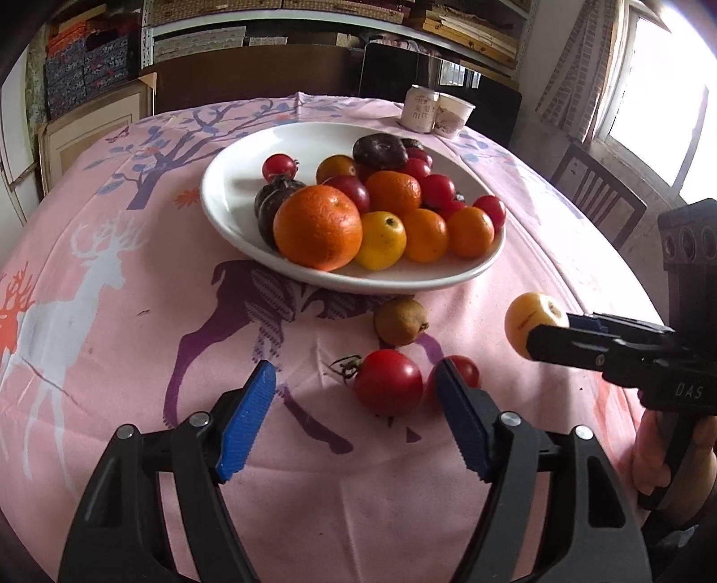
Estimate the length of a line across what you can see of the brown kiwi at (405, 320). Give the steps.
True span ≈ 3.0 cm
Edges: (374, 329), (427, 314)
Span in pixels = √((427 − 374)² + (329 − 314)²) = 55 px
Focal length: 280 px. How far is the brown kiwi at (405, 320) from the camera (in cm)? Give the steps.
Depth = focal length × true span / span in pixels = 280 × 3.0 / 55 = 15.3 cm
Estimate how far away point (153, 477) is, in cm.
5.5
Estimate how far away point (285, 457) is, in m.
0.107
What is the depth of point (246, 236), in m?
0.174
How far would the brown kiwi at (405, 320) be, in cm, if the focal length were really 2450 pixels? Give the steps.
Depth = focal length × true span / span in pixels = 2450 × 3.0 / 55 = 133.6 cm
